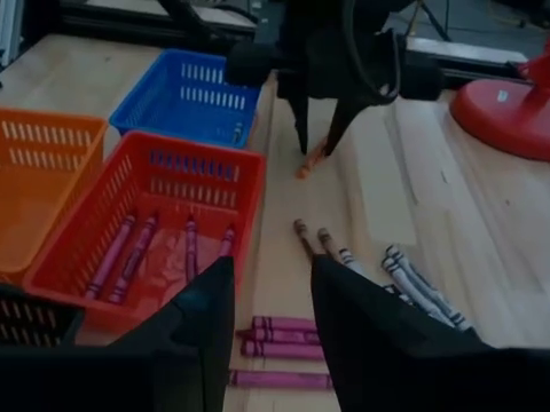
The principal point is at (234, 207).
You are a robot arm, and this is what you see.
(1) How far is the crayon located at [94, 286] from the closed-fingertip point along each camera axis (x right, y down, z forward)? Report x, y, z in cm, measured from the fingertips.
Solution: (-10.8, 3.5, 14.2)
